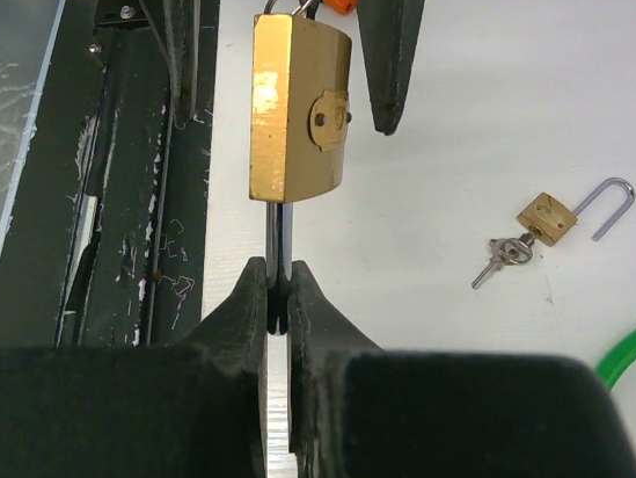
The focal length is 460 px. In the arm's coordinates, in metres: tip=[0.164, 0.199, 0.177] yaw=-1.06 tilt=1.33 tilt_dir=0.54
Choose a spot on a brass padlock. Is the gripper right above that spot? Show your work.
Brass padlock: pixel (299, 53)
Spot straight below the gripper: (280, 271)
Gap right in the picture ≈ 0.011 m
Gap up in the picture ≈ 0.022 m
Picture right, in the arm's axes = (cos(yaw), sin(yaw)) = (cos(-1.06), sin(-1.06)) = (0.489, -0.872)
Picture up, in the arm's axes = (-sin(yaw), cos(yaw)) = (0.872, 0.489)
Move = gap right × picture right + gap up × picture up = 0.011 × (0.489, -0.872) + 0.022 × (0.872, 0.489) = (0.025, 0.001) m
Target = tip + move = (0.164, 0.199) + (0.025, 0.001) = (0.189, 0.200) m
Length of the move = √(0.025² + 0.001²) = 0.025 m
Lined up (within 0.02 m)? 0.025 ≥ 0.02, so no
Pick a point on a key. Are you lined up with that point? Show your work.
Key: pixel (511, 251)
Spot straight below the gripper: (280, 271)
Gap right in the picture ≈ 0.142 m
Gap up in the picture ≈ 0.066 m
Picture right, in the arm's axes = (cos(yaw), sin(yaw)) = (cos(-1.06), sin(-1.06)) = (0.489, -0.872)
Picture up, in the arm's axes = (-sin(yaw), cos(yaw)) = (0.872, 0.489)
Move = gap right × picture right + gap up × picture up = 0.142 × (0.489, -0.872) + 0.066 × (0.872, 0.489) = (0.127, -0.092) m
Target = tip + move = (0.164, 0.199) + (0.127, -0.092) = (0.291, 0.107) m
Length of the move = √(0.127² + (-0.092)²) = 0.157 m
Lined up (within 0.02 m)? 0.157 ≥ 0.02, so no
